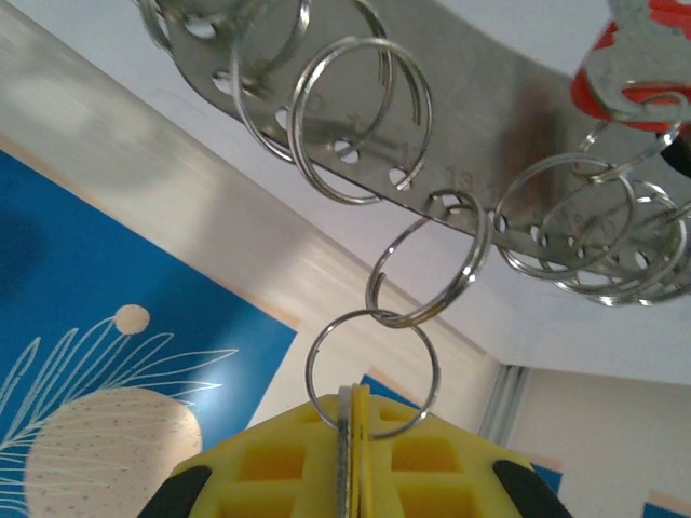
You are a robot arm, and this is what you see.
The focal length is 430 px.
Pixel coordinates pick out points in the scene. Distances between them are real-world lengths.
<question>Distance of pixel (335, 344) relative to pixel (216, 144)?</question>
<answer>Straight line: 31.2 cm.</answer>
<question>camera to pixel (364, 356) distance pls</question>
<answer>Around 62.8 cm.</answer>
<question>Say which is nearer to the lens: pixel (100, 421) or pixel (335, 344).</question>
<answer>It's pixel (100, 421).</answer>
<question>what is distance of pixel (646, 408) to the camera</question>
<answer>Roughly 56.5 cm.</answer>
<question>Work out how far pixel (269, 221) is from the camera's viewpoint.</question>
<answer>The depth is 57.8 cm.</answer>
